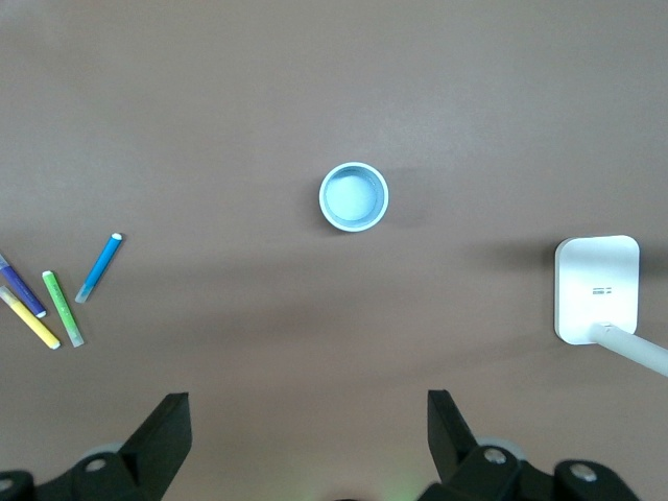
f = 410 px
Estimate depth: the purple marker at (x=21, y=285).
roughly 65.4cm
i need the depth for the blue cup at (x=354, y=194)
roughly 60.8cm
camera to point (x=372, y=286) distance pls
roughly 64.0cm
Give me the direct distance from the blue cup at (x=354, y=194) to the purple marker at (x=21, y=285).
roughly 56.2cm
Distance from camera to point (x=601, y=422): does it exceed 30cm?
yep
